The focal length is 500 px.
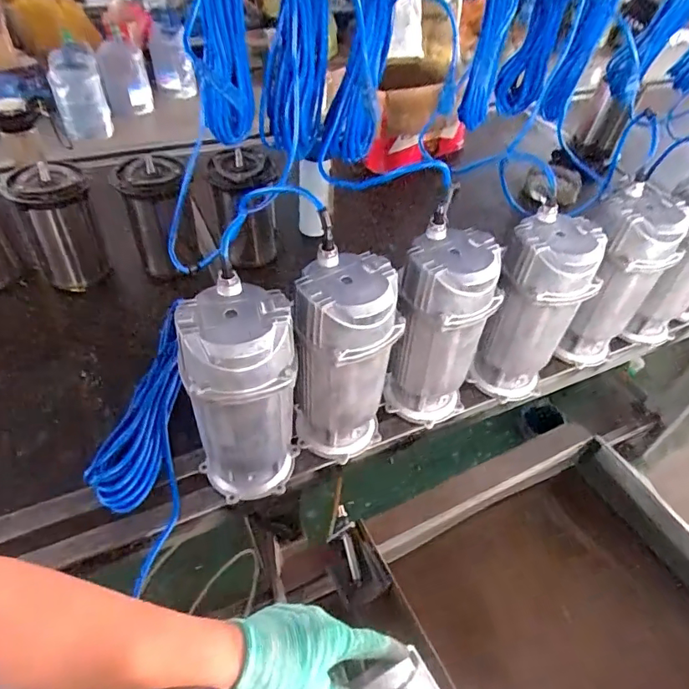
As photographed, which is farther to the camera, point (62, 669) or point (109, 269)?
point (109, 269)

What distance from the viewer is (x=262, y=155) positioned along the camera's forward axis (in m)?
0.95

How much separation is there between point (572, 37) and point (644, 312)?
1.674 feet

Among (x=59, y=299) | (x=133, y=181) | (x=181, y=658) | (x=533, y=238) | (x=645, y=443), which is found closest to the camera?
(x=181, y=658)

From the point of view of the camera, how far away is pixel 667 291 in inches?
35.18

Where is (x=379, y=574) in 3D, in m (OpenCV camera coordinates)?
(0.043, 0.285, 0.624)

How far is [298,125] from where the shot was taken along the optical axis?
872 mm

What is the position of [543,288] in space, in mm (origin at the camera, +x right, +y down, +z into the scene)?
(280, -78, 711)

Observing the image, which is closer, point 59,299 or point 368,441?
point 368,441

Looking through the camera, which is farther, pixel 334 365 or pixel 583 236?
pixel 583 236

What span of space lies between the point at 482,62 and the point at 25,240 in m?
0.87

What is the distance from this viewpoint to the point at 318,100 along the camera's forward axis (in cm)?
82.5

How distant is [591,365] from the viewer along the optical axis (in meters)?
0.95

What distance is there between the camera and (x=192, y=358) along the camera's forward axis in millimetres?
535

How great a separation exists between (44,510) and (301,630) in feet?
1.44

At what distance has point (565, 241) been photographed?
0.70 m

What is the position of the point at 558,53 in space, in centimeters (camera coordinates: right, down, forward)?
(39.0, -53.0, 92.1)

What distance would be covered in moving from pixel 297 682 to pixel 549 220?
2.075 feet

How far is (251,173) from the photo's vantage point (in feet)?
3.23

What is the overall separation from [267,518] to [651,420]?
54.14 inches

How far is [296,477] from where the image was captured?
2.466 ft

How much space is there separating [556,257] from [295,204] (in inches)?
24.73

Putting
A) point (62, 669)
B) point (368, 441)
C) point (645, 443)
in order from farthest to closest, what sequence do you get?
point (645, 443) → point (368, 441) → point (62, 669)
